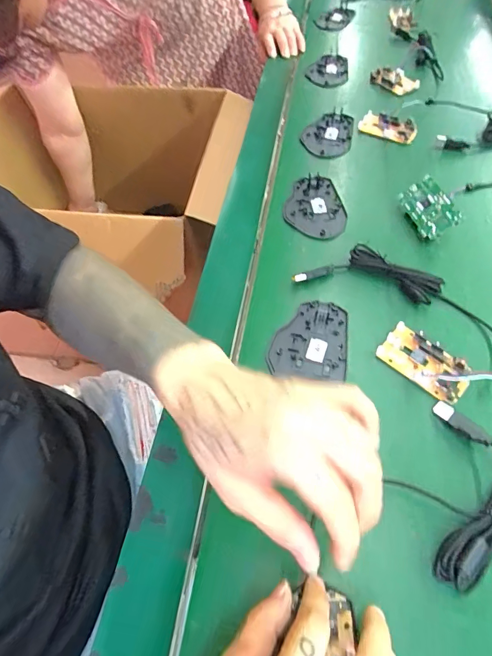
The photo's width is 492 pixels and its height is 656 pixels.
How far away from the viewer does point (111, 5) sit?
2.477 feet

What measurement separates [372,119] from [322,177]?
171mm

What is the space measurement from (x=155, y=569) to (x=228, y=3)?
1.29m

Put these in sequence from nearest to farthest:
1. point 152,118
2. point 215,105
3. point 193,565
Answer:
point 193,565, point 215,105, point 152,118

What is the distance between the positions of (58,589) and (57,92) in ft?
3.06

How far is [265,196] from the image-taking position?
0.52 meters

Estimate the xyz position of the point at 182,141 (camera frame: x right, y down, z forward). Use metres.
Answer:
(-0.156, -0.464, 0.949)

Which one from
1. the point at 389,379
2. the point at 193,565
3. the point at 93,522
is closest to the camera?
the point at 193,565

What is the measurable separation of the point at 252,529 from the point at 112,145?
39.98 inches

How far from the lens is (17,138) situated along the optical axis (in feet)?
3.33

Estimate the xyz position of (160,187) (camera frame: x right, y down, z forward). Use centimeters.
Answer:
(-23.5, -39.2, 107.3)

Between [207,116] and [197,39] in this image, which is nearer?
[207,116]

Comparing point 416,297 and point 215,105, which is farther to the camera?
point 215,105

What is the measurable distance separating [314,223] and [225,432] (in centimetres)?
32.2

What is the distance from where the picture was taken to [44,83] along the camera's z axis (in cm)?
81.2

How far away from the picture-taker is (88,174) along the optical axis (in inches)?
41.58

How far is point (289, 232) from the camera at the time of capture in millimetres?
461

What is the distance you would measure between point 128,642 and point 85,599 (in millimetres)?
148

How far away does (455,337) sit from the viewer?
1.220ft

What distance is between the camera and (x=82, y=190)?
1.07 metres

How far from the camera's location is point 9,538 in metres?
0.28

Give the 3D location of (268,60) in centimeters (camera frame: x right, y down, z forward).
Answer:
(4.4, -50.8, 71.0)

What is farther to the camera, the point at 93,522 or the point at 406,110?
the point at 406,110
